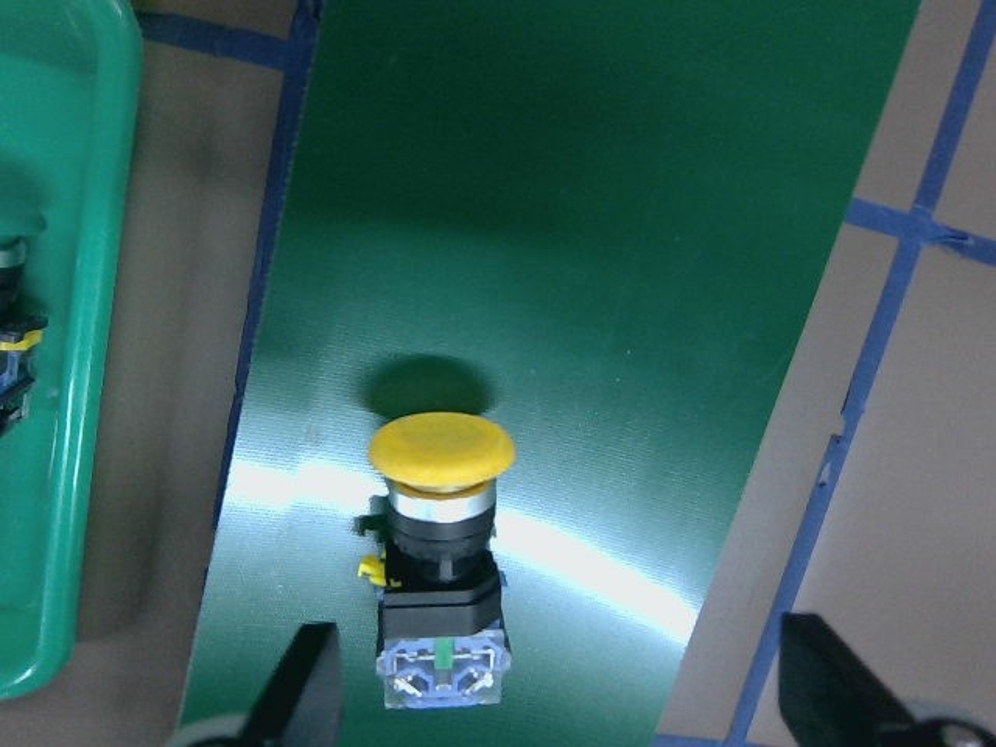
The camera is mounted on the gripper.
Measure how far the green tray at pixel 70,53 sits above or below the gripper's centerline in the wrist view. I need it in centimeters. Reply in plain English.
Nudge it 15.2 centimetres up.
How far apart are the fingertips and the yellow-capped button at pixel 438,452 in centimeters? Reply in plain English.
Something like 5.3 centimetres.
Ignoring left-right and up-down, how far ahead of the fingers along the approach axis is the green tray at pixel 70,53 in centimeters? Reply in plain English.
8.7 centimetres forward.
